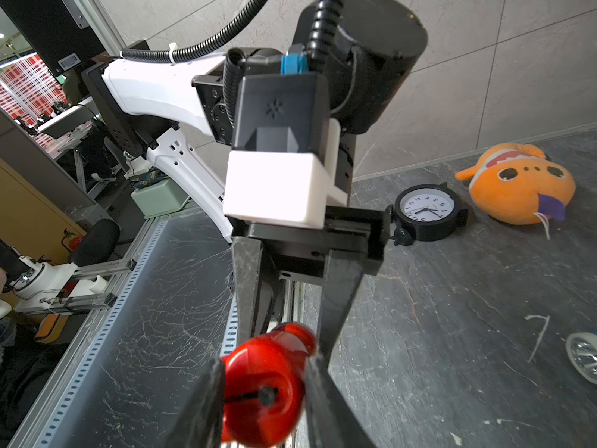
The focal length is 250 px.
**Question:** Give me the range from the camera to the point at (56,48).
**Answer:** Roughly 52.0 cm from the viewpoint.

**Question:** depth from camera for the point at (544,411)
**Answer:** Approximately 31.4 cm.

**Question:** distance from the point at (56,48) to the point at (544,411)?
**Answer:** It's about 103.4 cm.

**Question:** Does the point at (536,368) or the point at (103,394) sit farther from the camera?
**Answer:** Farther: the point at (103,394)

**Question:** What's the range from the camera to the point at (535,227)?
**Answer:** Estimated at 45.5 cm.

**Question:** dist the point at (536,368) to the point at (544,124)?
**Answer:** Somewhere around 53.4 cm.

